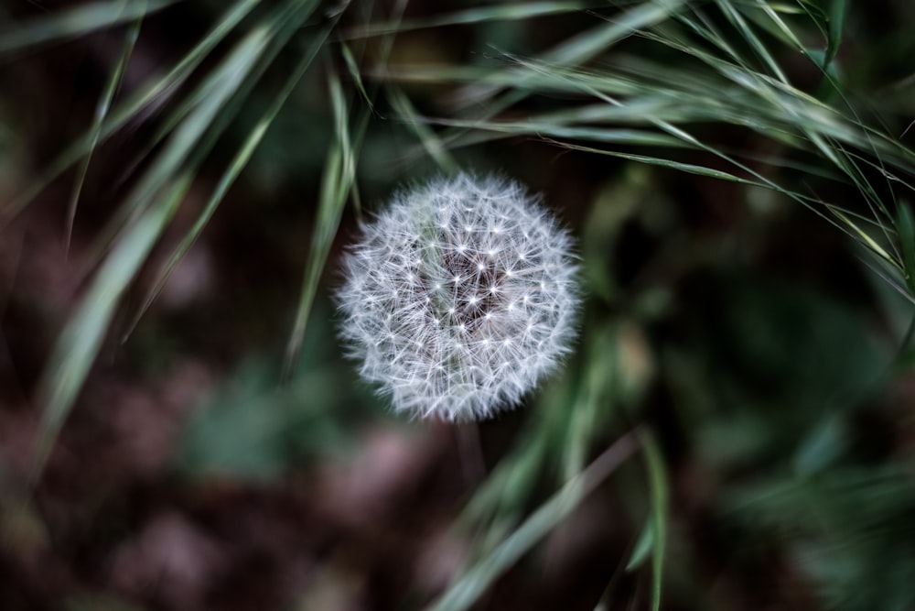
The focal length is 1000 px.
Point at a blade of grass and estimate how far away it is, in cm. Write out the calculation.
Location: (131, 251)
Opposite edges: (32, 478), (255, 27)
Size in pixels = √((255 − 32)² + (478 − 27)²) = 503 px
Physical size ≈ 9.7 cm
Depth = focal length × physical size / size in pixels = 1000 × 9.7 / 503 = 19.3 cm
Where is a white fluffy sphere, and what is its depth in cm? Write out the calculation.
Location: (459, 297)
Opposite edges: (393, 405), (525, 194)
Size in pixels = √((525 − 393)² + (405 − 194)²) = 249 px
Physical size ≈ 4.4 cm
Depth = focal length × physical size / size in pixels = 1000 × 4.4 / 249 = 17.7 cm
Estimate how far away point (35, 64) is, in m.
0.26
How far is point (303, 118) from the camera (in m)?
0.24
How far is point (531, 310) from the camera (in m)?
0.18
